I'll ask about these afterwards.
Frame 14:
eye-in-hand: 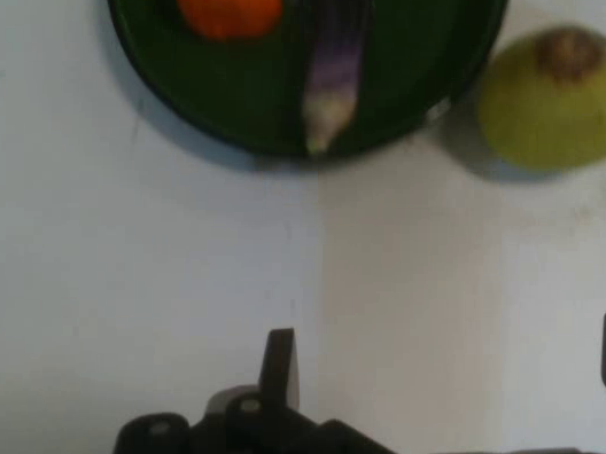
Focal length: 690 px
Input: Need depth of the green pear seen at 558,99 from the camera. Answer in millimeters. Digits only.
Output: 313
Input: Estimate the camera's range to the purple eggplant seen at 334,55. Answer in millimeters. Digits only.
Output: 366
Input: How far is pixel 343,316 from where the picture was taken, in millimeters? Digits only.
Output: 371
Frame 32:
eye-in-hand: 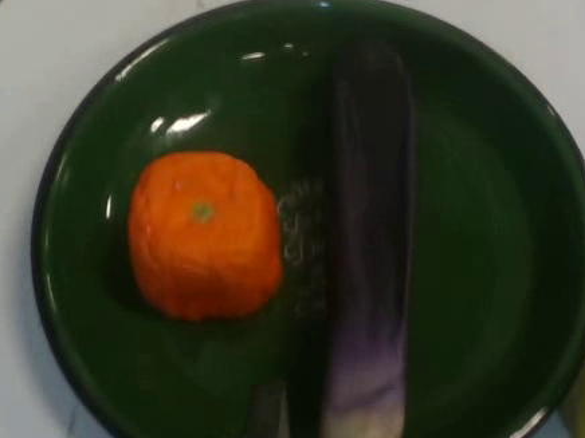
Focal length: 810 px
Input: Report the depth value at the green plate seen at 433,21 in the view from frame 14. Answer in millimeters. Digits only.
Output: 398
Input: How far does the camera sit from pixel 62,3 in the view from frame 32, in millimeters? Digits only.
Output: 402
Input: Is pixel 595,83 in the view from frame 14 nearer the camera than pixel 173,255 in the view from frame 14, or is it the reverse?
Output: pixel 595,83 in the view from frame 14
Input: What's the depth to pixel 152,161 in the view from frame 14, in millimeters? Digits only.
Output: 393
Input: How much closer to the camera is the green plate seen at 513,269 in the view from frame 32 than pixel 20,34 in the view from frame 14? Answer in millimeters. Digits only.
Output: 79
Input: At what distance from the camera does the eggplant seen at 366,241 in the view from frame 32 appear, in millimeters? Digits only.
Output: 307
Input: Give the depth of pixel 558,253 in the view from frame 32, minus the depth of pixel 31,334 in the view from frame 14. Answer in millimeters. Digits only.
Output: -49
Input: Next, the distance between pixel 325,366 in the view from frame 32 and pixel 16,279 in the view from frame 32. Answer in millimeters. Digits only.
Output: 135
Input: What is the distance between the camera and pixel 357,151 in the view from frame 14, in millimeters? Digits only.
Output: 364
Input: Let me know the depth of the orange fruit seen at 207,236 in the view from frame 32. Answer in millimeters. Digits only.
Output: 291
